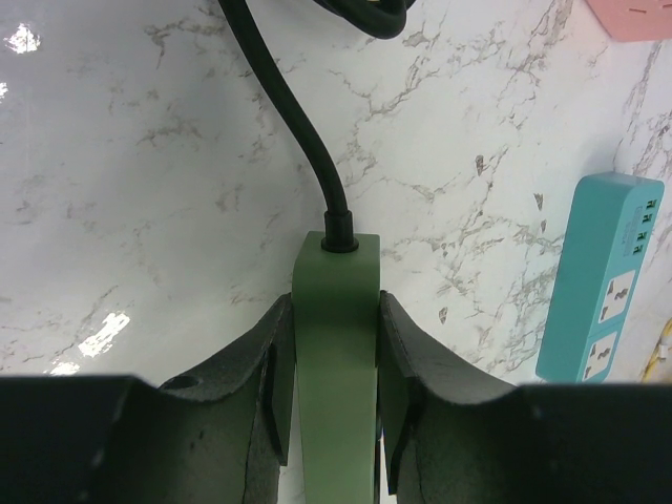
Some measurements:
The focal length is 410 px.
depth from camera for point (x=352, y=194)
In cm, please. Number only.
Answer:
17.6
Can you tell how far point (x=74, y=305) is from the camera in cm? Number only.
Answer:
13.3
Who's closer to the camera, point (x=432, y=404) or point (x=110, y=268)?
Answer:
point (x=432, y=404)
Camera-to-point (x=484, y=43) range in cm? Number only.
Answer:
18.6
